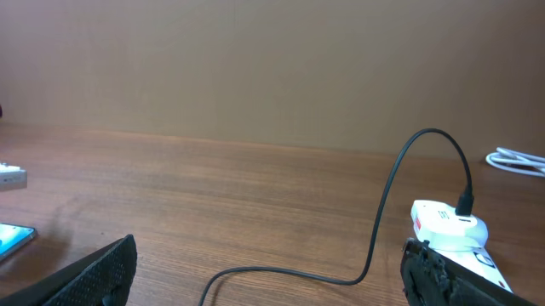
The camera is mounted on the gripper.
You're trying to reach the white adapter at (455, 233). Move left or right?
Should be right.
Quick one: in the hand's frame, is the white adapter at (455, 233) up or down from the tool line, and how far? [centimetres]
It's 13.4 centimetres down.
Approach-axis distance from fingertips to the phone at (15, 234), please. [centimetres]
About 20.9 centimetres along the axis.
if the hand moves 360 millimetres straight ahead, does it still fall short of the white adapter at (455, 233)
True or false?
false
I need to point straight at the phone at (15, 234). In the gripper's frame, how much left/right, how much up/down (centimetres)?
Move the gripper 33.6 centimetres to the left and 17.7 centimetres down.
